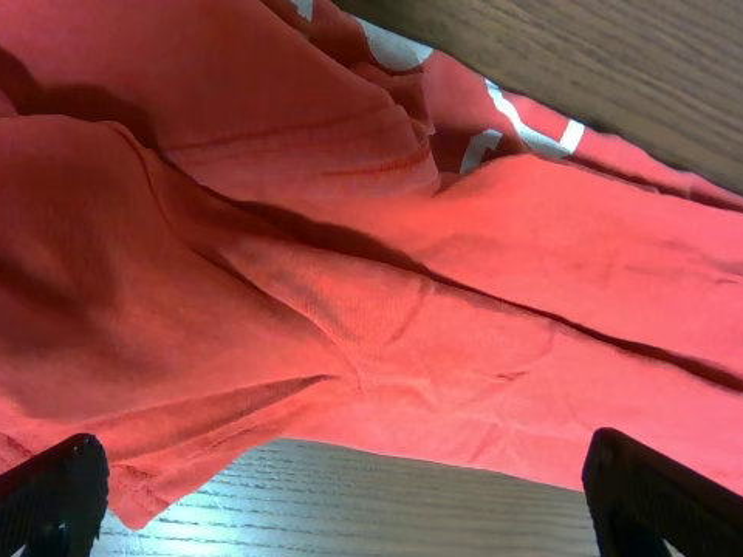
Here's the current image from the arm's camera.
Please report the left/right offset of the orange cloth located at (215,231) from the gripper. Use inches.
1.6 in left.

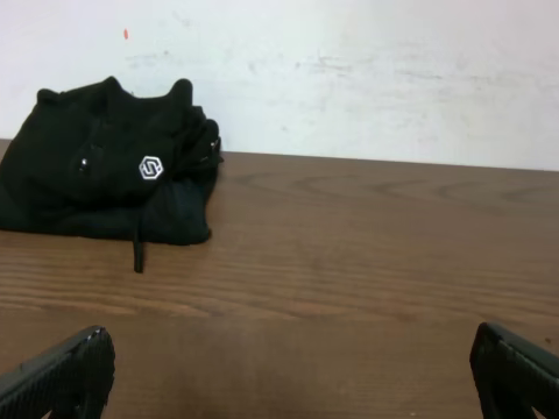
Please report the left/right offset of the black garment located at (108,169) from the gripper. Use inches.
6.4 in left.

